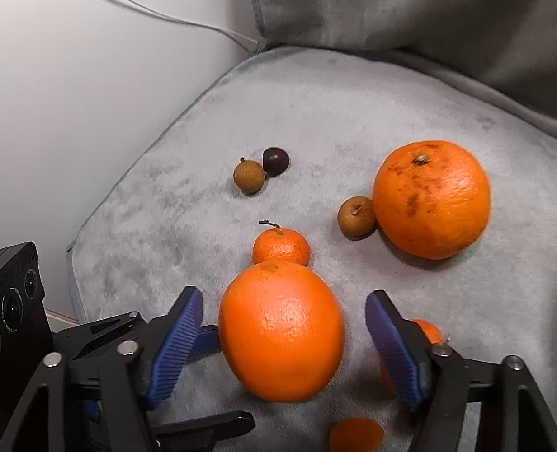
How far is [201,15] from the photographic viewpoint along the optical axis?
28.9 cm

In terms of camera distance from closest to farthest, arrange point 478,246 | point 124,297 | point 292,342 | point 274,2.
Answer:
point 292,342
point 478,246
point 124,297
point 274,2

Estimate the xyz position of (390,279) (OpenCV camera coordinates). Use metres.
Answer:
(0.069, 0.033, 0.159)

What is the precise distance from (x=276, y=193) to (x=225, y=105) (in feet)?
0.544

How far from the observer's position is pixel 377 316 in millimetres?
97

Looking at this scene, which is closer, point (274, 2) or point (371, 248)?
point (371, 248)

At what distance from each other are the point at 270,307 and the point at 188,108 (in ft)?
1.092

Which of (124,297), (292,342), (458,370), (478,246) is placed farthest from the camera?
(124,297)

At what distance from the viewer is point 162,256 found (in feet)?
0.777

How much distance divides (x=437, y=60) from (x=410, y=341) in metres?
0.276

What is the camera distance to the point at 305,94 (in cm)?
27.1

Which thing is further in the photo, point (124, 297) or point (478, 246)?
point (124, 297)

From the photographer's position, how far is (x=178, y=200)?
0.262 meters

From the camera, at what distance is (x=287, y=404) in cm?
14.3

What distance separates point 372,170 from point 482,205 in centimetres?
9.6

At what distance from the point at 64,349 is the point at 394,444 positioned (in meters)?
0.214

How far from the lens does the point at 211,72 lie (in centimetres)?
35.2

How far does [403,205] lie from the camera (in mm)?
130

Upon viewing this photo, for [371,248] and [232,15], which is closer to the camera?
[371,248]

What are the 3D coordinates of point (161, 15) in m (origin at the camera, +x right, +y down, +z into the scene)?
(-0.151, -0.267, 0.256)

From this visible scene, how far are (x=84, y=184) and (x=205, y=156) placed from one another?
0.611 feet

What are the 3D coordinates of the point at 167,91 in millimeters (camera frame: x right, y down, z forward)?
(-151, -183, 327)

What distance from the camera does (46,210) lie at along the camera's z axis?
0.909 ft
